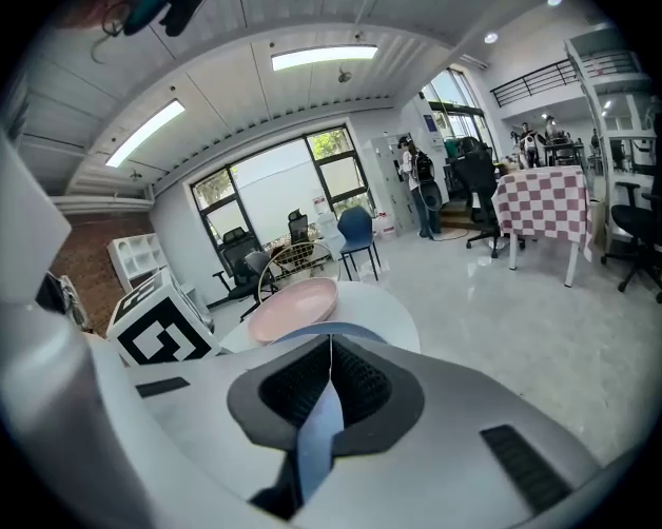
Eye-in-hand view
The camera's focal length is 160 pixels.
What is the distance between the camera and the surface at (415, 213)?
2.57 metres
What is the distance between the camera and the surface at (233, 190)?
2.61 metres
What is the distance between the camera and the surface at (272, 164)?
2.62 metres
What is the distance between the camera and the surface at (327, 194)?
2.95 metres
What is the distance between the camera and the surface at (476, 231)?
1.64 metres
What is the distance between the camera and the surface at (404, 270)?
1.64 metres
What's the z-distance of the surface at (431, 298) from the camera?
1.12 metres
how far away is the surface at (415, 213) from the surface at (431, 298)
2.00 metres
